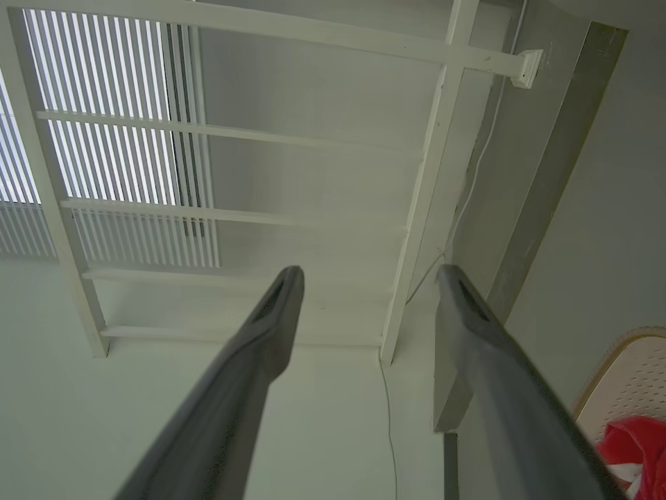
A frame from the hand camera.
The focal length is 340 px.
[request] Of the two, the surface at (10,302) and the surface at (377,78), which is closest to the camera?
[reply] the surface at (377,78)
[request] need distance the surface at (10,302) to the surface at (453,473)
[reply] 1461 mm
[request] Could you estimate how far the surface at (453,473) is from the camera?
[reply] 1012 mm
